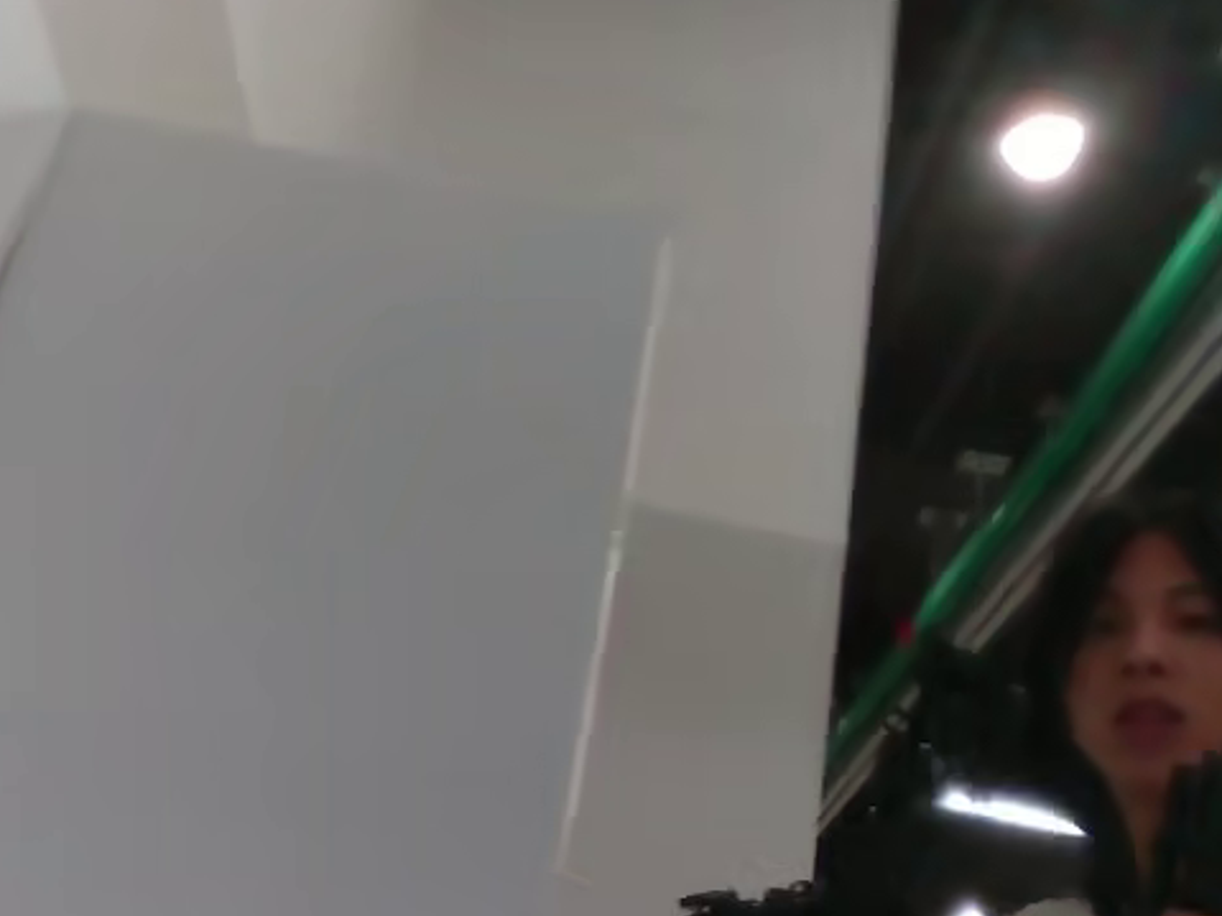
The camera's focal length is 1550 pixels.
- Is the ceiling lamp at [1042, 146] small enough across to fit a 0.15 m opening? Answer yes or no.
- No.
